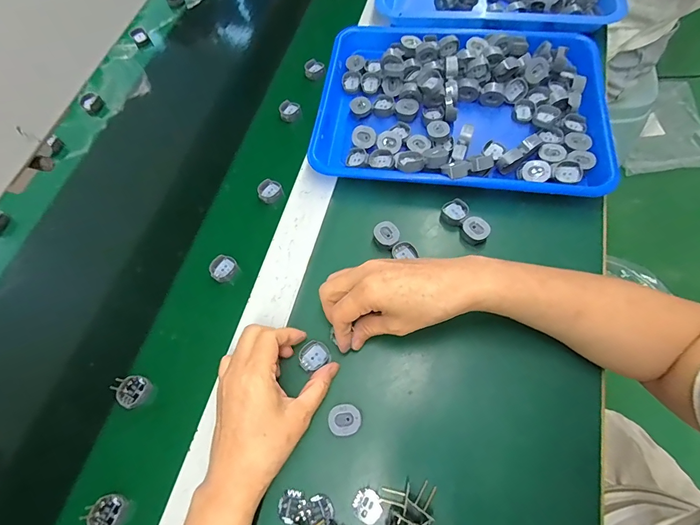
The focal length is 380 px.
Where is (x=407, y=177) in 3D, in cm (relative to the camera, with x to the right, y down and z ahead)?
(6.3, -9.4, 41.2)

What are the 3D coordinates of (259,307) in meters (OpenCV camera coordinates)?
(-0.094, 0.046, 0.391)

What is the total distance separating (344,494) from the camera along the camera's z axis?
31.6cm

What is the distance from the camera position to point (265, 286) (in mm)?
399

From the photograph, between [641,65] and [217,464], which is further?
[641,65]

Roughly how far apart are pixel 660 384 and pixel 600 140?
25.5 centimetres

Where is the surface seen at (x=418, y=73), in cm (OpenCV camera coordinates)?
(8.4, -23.3, 46.2)

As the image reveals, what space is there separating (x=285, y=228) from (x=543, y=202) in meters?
0.29

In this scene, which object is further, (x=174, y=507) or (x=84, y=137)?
(x=84, y=137)

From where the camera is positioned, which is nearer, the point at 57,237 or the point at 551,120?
the point at 551,120

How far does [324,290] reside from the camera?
0.35m

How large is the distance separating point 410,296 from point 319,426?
14.7 centimetres

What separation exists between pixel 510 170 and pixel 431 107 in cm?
12.3

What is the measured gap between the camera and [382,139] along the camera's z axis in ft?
1.44

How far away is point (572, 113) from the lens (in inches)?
17.18

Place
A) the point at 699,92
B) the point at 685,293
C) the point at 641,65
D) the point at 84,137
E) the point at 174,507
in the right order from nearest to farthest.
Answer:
the point at 174,507 → the point at 84,137 → the point at 641,65 → the point at 685,293 → the point at 699,92

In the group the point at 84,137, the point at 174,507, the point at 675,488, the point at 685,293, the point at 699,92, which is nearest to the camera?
the point at 174,507

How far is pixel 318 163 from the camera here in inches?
16.80

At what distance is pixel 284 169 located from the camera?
18.96 inches

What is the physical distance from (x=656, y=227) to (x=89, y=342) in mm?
1602

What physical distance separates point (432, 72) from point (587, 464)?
1.412 feet

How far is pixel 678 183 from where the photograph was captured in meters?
1.17

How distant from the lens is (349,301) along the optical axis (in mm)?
317
